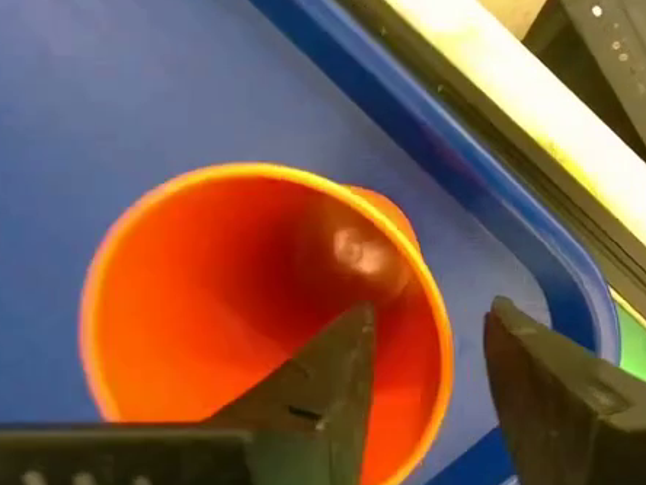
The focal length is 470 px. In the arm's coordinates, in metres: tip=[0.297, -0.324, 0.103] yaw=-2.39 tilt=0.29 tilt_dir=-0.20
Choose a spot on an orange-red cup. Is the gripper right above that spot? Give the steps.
Orange-red cup: at (253, 321)
Where the gripper would land: (457, 261)
Error right in the image ~ -0.060 m
Error up in the image ~ -0.011 m
Image right, in the arm's axes = (cos(yaw), sin(yaw)) = (cos(-2.39), sin(-2.39)) = (-0.731, -0.683)
Image up, in the arm's axes = (-sin(yaw), cos(yaw)) = (0.683, -0.731)
Move = error right * image right + error up * image up = -0.060 * (-0.731, -0.683) + (-0.011) * (0.683, -0.731) = (0.036, 0.049) m
Target = tip + move = (0.297, -0.324) + (0.036, 0.049) = (0.333, -0.275) m
Distance to move = sqrt(0.036**2 + 0.049**2) = 0.061 m
Lined up (within 0.02 m)? 0.061 >= 0.02, so no
